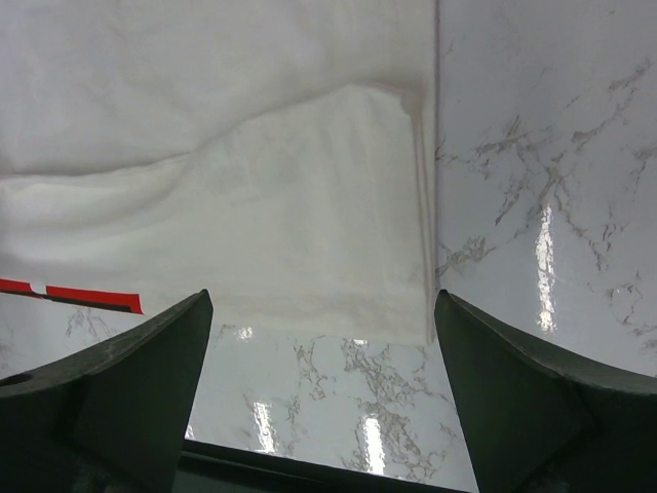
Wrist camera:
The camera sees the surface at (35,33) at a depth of 29.8 cm.
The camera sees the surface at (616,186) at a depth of 18.5 cm.
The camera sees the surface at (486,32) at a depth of 18.9 cm.
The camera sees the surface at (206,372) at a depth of 31.9 cm.
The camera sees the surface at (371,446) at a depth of 27.5 cm.
